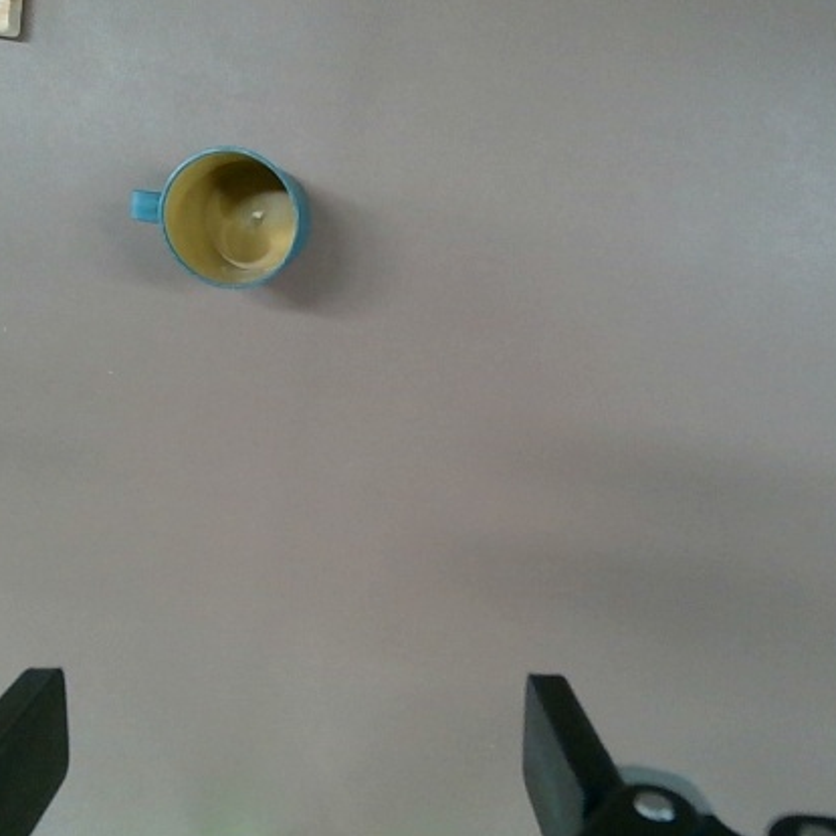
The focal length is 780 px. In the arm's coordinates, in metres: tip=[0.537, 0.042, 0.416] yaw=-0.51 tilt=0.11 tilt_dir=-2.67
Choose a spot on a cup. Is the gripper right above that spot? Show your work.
Cup: at (231, 213)
Going straight down, the gripper lands at: (370, 368)
Offset right in the image ≈ -0.097 m
Offset up in the image ≈ 0.112 m
Image right, in the arm's axes = (cos(yaw), sin(yaw)) = (cos(-0.51), sin(-0.51)) = (0.873, -0.488)
Image up, in the arm's axes = (-sin(yaw), cos(yaw)) = (0.488, 0.873)
Move = offset right × image right + offset up × image up = -0.097 × (0.873, -0.488) + 0.112 × (0.488, 0.873) = (-0.030, 0.145) m
Target = tip + move = (0.537, 0.042) + (-0.030, 0.145) = (0.507, 0.187) m
Length of the move = √((-0.030)² + 0.145²) = 0.148 m
Lined up (within 0.02 m)? 0.148 ≥ 0.02, so no
